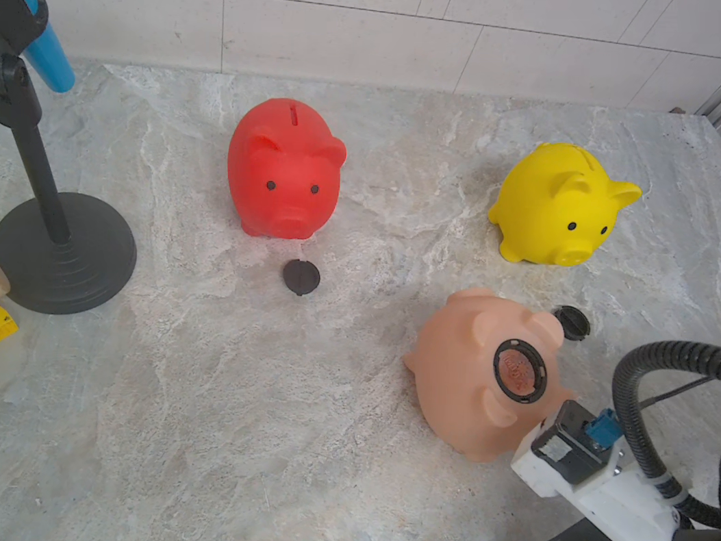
If the arm must stay on the far side of the red plastic piggy bank from the yellow pig, which side of the red plastic piggy bank should it be on, right or left?
(a) right
(b) left

b

To narrow the gap between the red plastic piggy bank and the yellow pig by nudging only the yellow pig, which side of the yellow pig do you touch, right or left, in the camera's view?
(a) left
(b) right

b

Which way, right or left, is the wrong direction to pan the camera to centre the black stand @ x=64, y=241?
(a) left
(b) right

b

Pushed sideways the long way to the frame's border, which border does the black stand @ x=64, y=241 hit, right or left?
(a) left
(b) right

b

